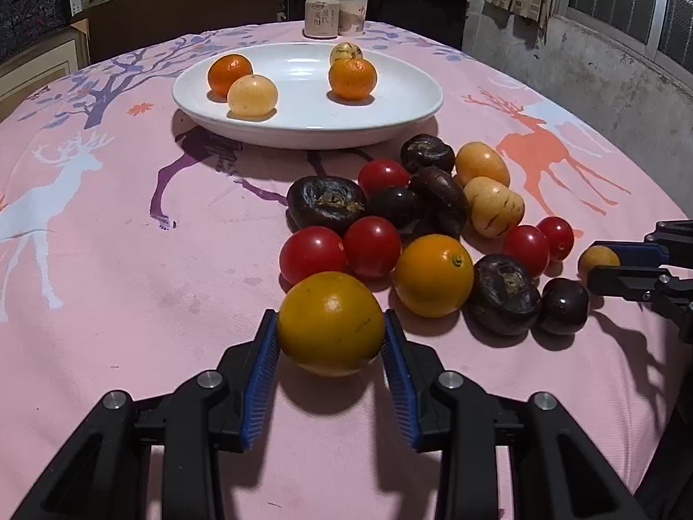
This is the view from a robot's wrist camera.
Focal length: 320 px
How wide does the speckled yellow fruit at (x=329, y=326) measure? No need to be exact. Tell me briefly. My estimate is 36mm.
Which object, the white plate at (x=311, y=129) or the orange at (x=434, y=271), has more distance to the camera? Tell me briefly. Looks like the white plate.
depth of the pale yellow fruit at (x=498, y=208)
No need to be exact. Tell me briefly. It's 165mm away.
